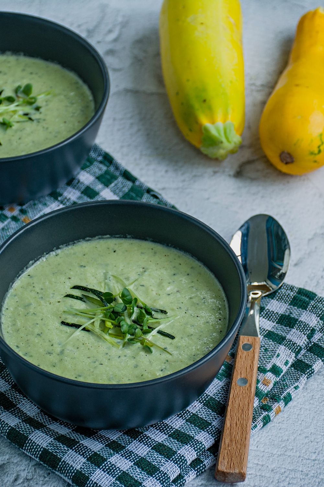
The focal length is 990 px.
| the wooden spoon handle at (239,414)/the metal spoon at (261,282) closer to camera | the wooden spoon handle |
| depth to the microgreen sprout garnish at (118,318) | 0.58 meters |
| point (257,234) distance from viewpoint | 0.69 meters |
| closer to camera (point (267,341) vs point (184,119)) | point (267,341) |
